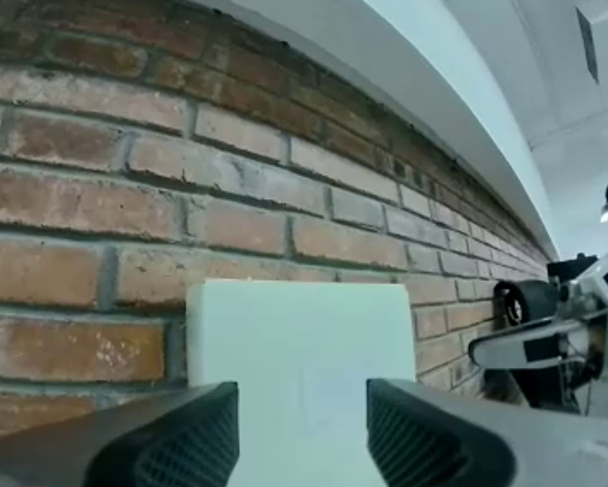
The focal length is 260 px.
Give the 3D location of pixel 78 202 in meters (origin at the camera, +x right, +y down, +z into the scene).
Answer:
(-0.183, -0.035, 0.170)

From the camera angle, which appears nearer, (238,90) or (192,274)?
(192,274)

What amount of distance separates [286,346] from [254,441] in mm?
73

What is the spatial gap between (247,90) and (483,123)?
50.7 centimetres

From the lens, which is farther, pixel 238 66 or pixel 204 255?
pixel 238 66

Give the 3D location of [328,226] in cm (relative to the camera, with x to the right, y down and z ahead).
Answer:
(3.1, -2.2, 33.2)

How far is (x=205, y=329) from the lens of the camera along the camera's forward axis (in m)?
0.154

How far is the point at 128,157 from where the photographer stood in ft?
0.666

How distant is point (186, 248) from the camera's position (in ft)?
0.721

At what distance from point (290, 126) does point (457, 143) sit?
46.0 centimetres

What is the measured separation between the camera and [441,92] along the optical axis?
409mm

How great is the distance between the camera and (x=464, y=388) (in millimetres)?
471

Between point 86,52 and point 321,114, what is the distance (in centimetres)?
31.6

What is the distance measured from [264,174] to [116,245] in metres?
0.171

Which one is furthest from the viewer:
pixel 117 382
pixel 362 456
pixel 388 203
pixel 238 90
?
pixel 388 203

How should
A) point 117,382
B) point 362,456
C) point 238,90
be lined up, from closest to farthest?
point 117,382 < point 362,456 < point 238,90

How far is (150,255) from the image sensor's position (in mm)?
199

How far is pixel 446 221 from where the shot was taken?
57.3 centimetres

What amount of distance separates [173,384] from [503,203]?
4.348 ft

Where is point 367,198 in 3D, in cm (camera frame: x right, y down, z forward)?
(9.9, -7.0, 39.7)

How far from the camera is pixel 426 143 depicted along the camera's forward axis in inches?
23.74

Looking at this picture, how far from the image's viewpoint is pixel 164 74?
23.8cm
